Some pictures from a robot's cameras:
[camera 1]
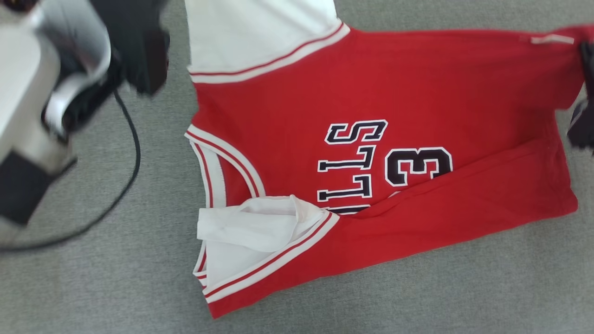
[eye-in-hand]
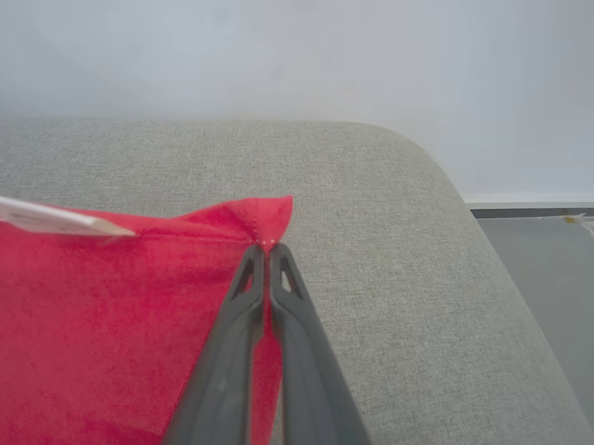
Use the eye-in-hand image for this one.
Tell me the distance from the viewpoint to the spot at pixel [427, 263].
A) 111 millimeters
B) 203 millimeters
B)
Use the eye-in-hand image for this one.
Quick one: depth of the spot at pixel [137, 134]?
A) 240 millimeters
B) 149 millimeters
A)
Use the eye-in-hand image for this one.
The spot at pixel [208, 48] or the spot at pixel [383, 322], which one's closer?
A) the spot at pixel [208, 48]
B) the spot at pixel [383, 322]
B)
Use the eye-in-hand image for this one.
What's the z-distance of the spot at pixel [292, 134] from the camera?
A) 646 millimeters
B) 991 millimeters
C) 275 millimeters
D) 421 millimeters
C)
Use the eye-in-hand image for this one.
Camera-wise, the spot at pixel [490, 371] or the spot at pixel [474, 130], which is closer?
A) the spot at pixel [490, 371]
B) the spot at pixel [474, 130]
A)
